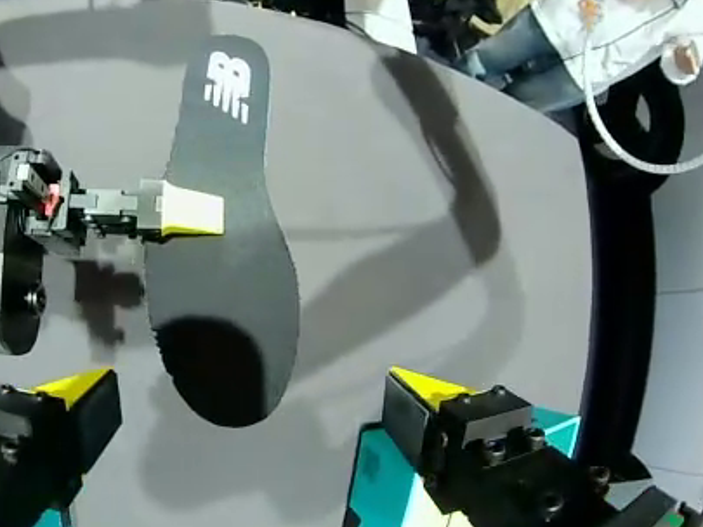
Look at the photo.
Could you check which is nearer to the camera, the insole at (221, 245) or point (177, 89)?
insole at (221, 245)

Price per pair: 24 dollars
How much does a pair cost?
A pair costs 24 dollars.

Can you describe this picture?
A dark insole with a white logo lies on a grey table, with a yellow-tipped robot gripper reaching over it from the left and another gripper's two yellow-topped fingers at the bottom.

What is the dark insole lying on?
The dark insole is lying on a grey tabletop.

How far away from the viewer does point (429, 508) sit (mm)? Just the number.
402

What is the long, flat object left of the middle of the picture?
It is a dark shoe insole with a white logo at one end.

